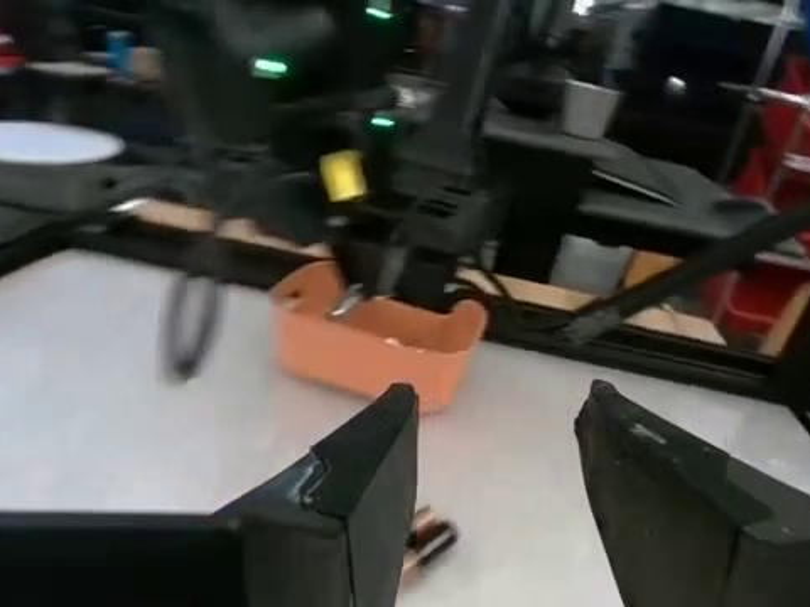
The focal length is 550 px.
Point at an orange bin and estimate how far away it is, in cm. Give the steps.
Position in the image: (394, 343)
Edges: (274, 309), (467, 362)
Apparent span = sqrt((467 - 274)**2 + (362 - 309)**2) = 200 px
True span ~ 14.8 cm
Distance from the camera = focal length * true span / apparent span = 550 * 14.8 / 200 = 40.7 cm
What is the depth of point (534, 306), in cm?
56.7
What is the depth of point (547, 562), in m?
0.307
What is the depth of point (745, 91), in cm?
207.9
